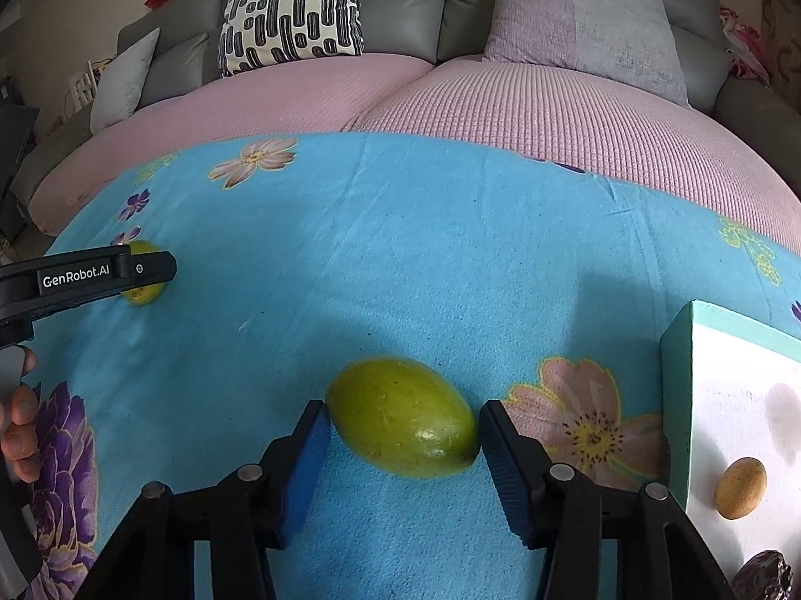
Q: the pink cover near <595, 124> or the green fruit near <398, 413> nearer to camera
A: From the camera's viewpoint, the closer of the pink cover near <595, 124> and the green fruit near <398, 413> is the green fruit.
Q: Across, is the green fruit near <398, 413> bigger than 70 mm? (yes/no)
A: no
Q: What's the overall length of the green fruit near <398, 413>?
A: Physically, the green fruit near <398, 413> is about 53 mm in length.
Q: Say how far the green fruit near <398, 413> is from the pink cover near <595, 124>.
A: Measured point to point, the green fruit near <398, 413> and the pink cover near <595, 124> are 361 mm apart.
